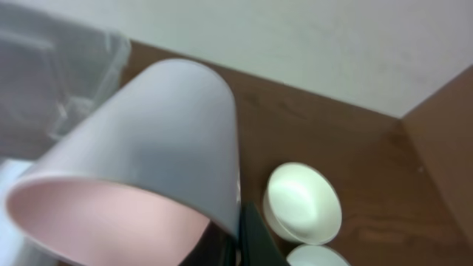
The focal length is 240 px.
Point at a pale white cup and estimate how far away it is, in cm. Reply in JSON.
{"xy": [309, 255], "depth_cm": 30.9}
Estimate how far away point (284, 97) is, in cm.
55.0
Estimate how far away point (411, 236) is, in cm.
42.9
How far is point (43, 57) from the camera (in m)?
0.31
